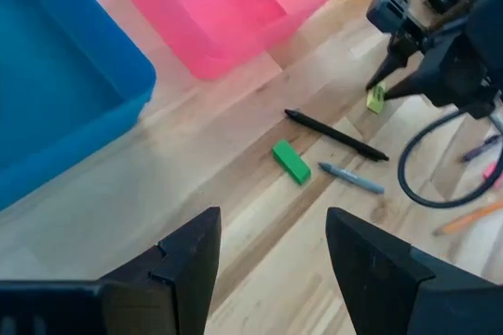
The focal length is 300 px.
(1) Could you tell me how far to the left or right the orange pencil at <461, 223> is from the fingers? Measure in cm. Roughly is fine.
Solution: Right: 26 centimetres.
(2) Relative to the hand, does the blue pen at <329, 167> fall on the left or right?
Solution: Right.
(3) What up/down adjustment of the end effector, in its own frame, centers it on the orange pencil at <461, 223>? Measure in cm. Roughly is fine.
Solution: Down: 14 centimetres.
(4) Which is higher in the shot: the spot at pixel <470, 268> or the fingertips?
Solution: The fingertips.
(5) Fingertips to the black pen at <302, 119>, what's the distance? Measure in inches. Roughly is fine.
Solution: 10 inches.
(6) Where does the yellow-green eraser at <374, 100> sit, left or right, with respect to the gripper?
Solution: Right.
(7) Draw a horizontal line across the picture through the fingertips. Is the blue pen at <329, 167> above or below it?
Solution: Above.
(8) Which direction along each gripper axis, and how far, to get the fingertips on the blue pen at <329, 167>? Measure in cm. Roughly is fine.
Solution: Right: 7 centimetres, down: 6 centimetres and forward: 22 centimetres.
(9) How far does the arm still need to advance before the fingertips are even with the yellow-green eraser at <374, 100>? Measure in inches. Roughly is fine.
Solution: 12 inches.
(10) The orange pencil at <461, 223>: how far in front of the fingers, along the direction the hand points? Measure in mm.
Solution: 247 millimetres.
